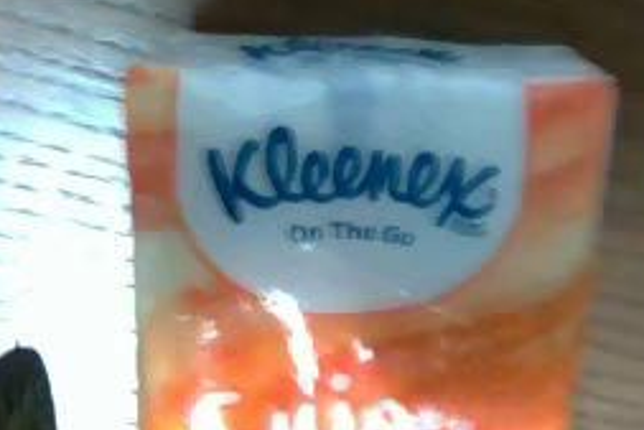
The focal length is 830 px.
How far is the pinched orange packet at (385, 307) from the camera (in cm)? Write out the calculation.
Real size ≈ 4.8 cm
Endpoints: (138, 307), (584, 307)
Size in the image = 584 - 138 = 446 px
Distance from the camera = focal length × real size / size in the image = 830 × 4.8 / 446 = 8.9 cm
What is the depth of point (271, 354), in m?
0.087
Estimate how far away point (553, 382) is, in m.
0.091
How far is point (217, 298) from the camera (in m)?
0.086
